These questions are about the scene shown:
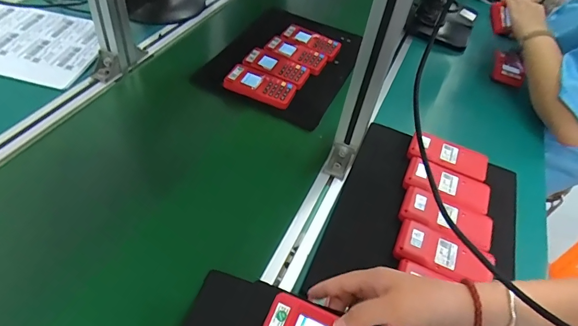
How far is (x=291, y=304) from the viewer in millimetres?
374

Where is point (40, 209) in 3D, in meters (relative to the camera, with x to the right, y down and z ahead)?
(-0.347, 0.065, 0.545)

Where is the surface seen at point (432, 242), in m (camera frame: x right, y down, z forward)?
(0.187, 0.103, 0.506)

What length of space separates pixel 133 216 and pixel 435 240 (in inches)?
22.38

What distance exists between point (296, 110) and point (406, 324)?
1.478 ft

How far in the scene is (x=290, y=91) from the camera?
70.0 centimetres

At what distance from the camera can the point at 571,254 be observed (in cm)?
118.0

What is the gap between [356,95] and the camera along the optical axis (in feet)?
1.835

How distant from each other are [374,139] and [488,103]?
1.093 feet

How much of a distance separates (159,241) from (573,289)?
0.674m

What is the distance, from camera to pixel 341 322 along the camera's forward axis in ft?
1.138

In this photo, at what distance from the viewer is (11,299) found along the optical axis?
0.508 m

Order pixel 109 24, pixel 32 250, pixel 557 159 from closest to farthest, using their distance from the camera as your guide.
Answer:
pixel 32 250 < pixel 109 24 < pixel 557 159

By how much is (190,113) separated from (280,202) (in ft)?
0.798

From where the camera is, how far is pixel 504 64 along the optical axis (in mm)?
790

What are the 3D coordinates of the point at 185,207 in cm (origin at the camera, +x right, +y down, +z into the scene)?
(-20.9, 8.9, 78.9)

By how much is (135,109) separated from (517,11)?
0.779 m

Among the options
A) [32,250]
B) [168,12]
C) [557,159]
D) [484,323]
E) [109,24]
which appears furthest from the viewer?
[168,12]

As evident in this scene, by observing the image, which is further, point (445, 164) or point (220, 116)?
point (220, 116)

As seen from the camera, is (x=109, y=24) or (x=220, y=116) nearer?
(x=109, y=24)

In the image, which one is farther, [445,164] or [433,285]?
[445,164]

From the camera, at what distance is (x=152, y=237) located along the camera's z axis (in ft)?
2.548

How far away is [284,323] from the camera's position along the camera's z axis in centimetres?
36.5
